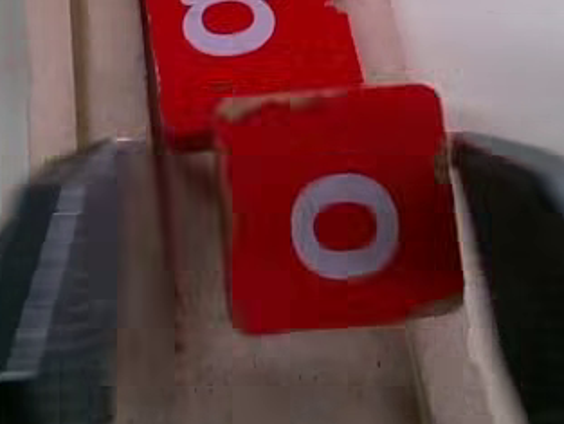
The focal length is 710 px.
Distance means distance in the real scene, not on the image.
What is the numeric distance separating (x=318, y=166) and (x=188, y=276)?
2.5cm

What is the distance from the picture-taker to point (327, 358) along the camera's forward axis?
0.102 meters

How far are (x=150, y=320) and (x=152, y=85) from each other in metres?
0.036

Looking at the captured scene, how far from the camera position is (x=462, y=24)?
0.125 m

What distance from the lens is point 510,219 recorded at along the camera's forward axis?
9.0cm

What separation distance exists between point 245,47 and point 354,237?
0.104 ft

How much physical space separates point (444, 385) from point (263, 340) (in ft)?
0.084

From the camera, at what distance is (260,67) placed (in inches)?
4.01

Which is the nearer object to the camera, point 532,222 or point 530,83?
point 532,222

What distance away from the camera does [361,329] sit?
0.104 m

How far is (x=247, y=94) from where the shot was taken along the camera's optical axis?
0.100 metres

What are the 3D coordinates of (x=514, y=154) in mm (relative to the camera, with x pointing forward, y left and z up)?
(95, -30, 8)

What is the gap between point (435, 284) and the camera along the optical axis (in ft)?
0.317

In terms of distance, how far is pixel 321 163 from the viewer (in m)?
0.096

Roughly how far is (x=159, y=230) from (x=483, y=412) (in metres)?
0.052

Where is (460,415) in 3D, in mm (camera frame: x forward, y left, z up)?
(103, -24, -27)

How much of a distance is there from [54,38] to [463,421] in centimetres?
8.2

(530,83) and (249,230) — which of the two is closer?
(249,230)

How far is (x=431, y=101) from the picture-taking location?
0.322 feet

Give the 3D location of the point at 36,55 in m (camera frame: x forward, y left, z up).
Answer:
(0.106, 0.038, 0.024)

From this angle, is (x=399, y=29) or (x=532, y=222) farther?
(x=399, y=29)
